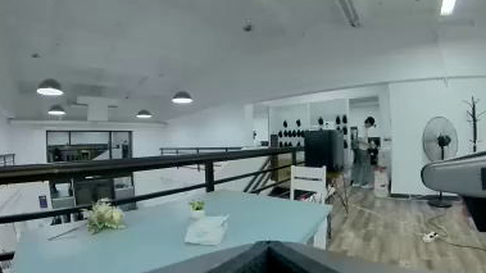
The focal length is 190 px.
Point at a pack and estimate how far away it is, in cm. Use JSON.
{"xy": [207, 228], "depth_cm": 60.6}
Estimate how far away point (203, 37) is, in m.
3.827
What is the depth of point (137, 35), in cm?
328.8
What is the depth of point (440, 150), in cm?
266.6
